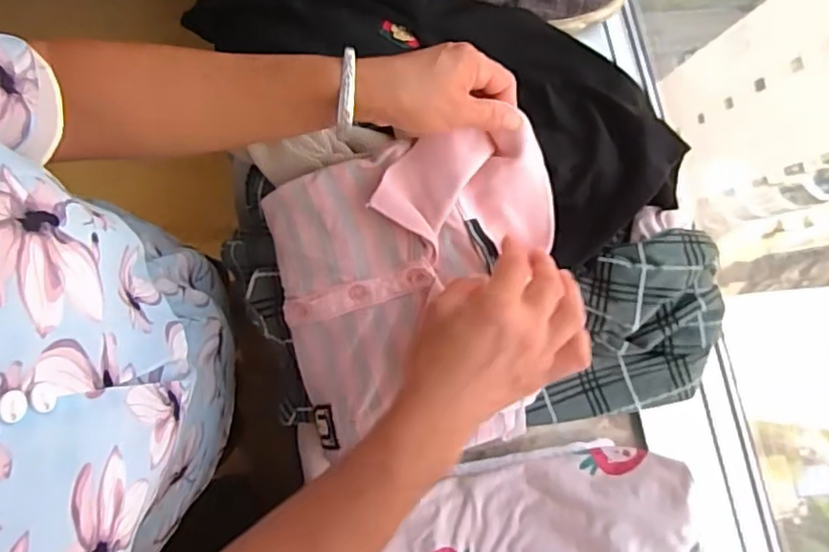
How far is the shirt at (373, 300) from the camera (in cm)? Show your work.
Edges: (303, 174), (356, 445)
Actual size ≈ 21.6 cm
Size in pixels = √((356 − 303)² + (445 − 174)²) = 276 px
Focal length ≈ 590 px
Distance = focal length × actual size ÷ size in pixels = 590 × 21.6 ÷ 276 = 46.2 cm
